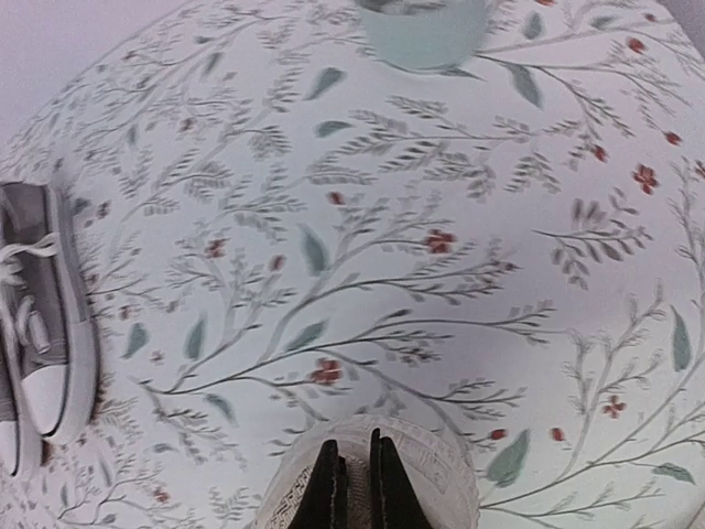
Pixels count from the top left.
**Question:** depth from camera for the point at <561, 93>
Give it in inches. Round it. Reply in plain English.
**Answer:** The depth of the point at <561, 93> is 7 in.

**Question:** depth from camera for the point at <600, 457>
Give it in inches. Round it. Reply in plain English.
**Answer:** The depth of the point at <600, 457> is 6 in.

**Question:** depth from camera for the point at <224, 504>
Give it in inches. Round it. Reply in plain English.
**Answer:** The depth of the point at <224, 504> is 8 in.

